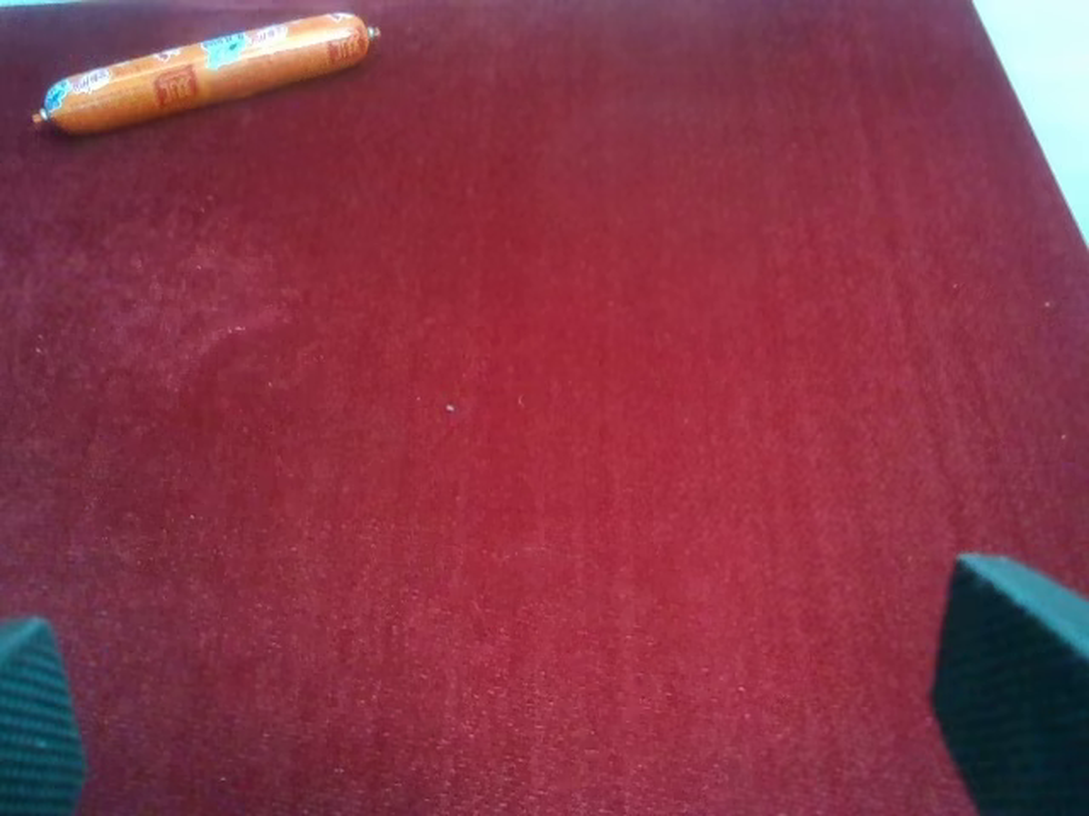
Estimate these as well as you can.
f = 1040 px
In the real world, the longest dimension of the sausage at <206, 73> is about 18.1 cm.
